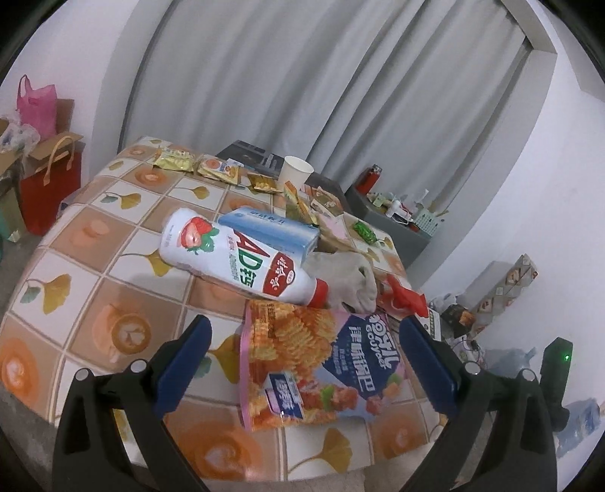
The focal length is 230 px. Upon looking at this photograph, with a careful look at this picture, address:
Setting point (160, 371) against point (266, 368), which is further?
point (266, 368)

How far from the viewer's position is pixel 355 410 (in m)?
0.184

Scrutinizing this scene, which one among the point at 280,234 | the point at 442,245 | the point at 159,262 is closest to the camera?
the point at 159,262

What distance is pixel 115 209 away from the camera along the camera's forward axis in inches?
9.68

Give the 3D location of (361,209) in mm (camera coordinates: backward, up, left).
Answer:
(-1158, 234, -298)

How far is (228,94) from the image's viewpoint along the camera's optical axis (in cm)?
86.7

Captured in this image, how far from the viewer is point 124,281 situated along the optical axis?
18.8 cm

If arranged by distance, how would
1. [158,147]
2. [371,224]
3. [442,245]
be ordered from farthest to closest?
[442,245]
[371,224]
[158,147]

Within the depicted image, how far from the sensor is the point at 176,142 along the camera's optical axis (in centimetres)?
92.3

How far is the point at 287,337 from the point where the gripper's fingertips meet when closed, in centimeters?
9.1

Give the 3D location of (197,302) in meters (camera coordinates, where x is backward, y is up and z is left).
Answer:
(-0.222, -0.050, 0.111)

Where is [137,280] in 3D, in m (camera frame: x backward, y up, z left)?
(-0.198, -0.027, 0.175)

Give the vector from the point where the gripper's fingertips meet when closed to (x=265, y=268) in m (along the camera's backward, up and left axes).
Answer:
(-0.101, 0.021, 0.038)

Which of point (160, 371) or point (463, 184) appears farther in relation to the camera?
point (463, 184)

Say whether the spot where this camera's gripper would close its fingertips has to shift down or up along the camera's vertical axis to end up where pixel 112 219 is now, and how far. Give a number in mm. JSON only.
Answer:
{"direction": "up", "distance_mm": 82}

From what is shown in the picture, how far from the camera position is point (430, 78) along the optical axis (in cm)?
87.8

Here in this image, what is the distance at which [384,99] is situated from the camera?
906mm

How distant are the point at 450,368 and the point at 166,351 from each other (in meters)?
0.108

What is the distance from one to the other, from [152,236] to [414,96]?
137.1 cm

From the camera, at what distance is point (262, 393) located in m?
0.163

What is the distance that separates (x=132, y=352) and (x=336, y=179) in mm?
1273

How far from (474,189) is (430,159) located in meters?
0.357

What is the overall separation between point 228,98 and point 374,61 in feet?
2.332

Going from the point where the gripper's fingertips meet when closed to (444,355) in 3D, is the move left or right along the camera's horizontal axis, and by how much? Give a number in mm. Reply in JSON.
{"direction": "right", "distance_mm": 57}

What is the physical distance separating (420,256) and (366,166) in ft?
2.370

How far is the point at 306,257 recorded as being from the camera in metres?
0.296

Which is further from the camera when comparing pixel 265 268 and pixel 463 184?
pixel 463 184
